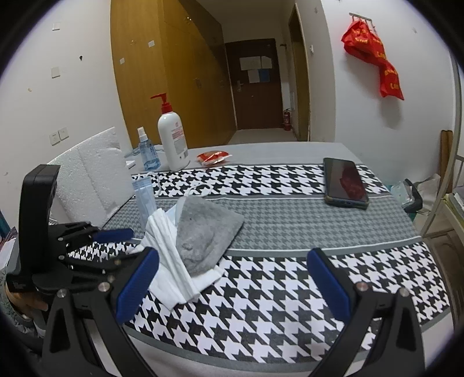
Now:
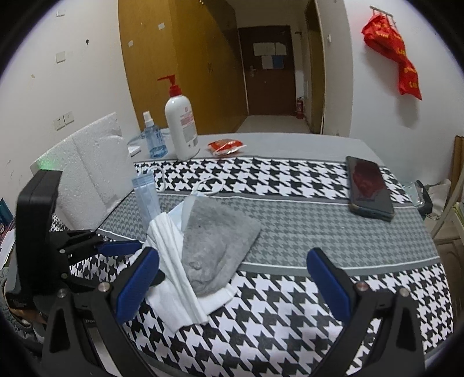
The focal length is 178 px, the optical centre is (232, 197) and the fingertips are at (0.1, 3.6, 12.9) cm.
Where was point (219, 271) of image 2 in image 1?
[208, 254]
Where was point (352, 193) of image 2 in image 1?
[327, 189]
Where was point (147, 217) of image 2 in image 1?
[146, 214]
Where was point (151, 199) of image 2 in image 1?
[149, 199]
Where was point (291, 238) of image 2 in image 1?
[270, 228]
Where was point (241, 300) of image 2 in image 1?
[228, 279]
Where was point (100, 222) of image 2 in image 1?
[101, 225]
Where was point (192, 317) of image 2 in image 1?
[186, 295]
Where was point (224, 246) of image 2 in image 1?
[212, 234]
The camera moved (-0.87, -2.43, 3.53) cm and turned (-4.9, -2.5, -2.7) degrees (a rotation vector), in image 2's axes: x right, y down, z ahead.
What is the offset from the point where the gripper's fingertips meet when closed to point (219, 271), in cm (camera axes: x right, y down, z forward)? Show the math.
Match in image 1: (208, 254)
Lens distortion: small
With the camera's turn undone = (208, 254) rotated by (4.9, 2.5, 2.7) degrees = (214, 236)
Shift in y = 236 - 271 = -35 px
Pixels from centre = 236 - 197 = 39 px
Depth = (focal length * move down - pixels from centre * move ahead) / shift = (178 * (-2.43) - 39 * 3.53) / (-35) = (-432.54 - 137.67) / (-35) = -570.21 / (-35) = 16.3 cm
Right of the camera: about -1.2 cm
Down from the camera: about 7.3 cm
Offset = (right, down, depth) - fingertips = (-1.2, 7.3, 16.3) - (0.1, 3.6, 12.9) = (-1.3, 3.7, 3.4) cm
Would closing now pinch that exact spot? no
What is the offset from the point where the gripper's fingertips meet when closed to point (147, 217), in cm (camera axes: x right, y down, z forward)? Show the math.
Match in image 1: (146, 214)
Lens distortion: small
With the camera's turn undone = (146, 214) rotated by (4.9, 2.5, 2.7) degrees = (155, 195)
Shift in y = 195 - 217 = -22 px
Pixels from centre = 195 - 197 = -2 px
Depth = (focal length * move down - pixels from centre * move ahead) / shift = (178 * (-2.43) - (-2) * 3.53) / (-22) = (-432.54 - (-7.06)) / (-22) = -425.48 / (-22) = 19.3 cm
Right of the camera: about -10.0 cm
Down from the camera: about 2.4 cm
Offset = (right, down, depth) - fingertips = (-10.0, 2.4, 19.3) - (0.1, 3.6, 12.9) = (-10.1, -1.2, 6.4) cm
Would closing now pinch that exact spot? no
